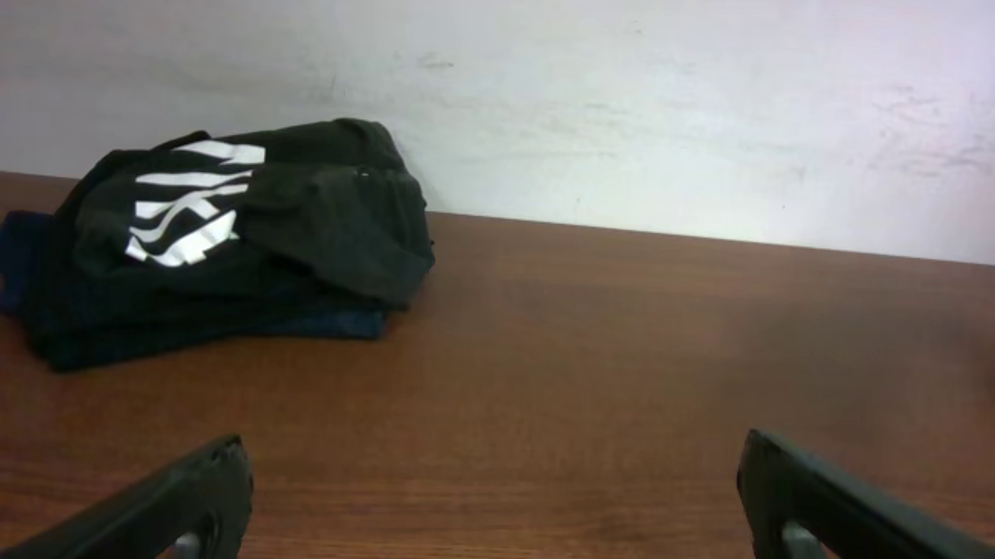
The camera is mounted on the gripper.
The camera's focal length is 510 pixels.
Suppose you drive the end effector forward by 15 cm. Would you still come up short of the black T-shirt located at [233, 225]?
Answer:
Yes
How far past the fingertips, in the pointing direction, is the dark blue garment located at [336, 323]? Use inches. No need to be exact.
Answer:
10 in.
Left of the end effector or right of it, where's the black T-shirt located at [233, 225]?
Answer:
From what I can see, left.
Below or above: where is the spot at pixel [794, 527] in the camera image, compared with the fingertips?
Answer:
The spot at pixel [794, 527] appears below the fingertips in the camera image.
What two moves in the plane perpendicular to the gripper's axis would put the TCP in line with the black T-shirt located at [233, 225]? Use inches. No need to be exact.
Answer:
Move 7 in left and 2 in down.
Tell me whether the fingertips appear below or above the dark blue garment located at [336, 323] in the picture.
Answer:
The fingertips appear below the dark blue garment located at [336, 323] in the picture.
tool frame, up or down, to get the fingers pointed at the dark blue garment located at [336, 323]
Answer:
Move down.
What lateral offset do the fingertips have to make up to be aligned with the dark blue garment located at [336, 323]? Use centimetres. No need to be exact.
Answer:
I'd say 12 cm left.
